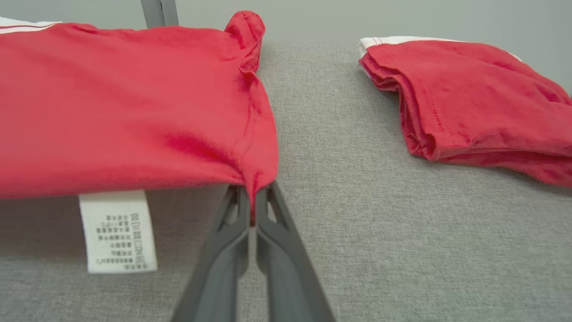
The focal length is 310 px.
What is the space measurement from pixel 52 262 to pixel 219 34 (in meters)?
0.279

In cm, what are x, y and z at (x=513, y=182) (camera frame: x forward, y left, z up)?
(22.9, -15.2, -1.5)

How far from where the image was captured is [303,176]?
0.209m

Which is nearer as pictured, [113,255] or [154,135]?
[113,255]

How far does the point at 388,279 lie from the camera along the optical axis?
0.169m

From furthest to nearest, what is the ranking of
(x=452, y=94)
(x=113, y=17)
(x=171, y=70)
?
1. (x=113, y=17)
2. (x=171, y=70)
3. (x=452, y=94)

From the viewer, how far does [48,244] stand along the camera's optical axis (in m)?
0.155

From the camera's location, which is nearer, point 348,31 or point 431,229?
point 431,229

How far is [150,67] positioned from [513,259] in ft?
0.955

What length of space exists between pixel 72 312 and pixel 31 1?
0.784 meters

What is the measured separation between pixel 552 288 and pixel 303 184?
0.142 meters

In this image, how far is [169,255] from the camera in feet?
0.525

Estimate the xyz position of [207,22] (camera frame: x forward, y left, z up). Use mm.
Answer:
(654, 171, 303)

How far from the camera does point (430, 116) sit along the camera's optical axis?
0.229 m

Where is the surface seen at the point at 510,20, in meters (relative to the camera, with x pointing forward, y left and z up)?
(0.695, -0.464, 0.293)

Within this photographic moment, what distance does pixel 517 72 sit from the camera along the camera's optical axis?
0.862 feet

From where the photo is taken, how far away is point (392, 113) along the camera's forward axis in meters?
0.271

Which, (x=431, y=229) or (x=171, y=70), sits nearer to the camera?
(x=431, y=229)

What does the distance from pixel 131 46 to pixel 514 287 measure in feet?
1.187

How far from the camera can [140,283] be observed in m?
0.149

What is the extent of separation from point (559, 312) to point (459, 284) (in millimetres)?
50

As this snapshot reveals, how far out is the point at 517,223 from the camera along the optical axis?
8.08 inches

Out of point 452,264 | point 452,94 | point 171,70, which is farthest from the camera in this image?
point 171,70
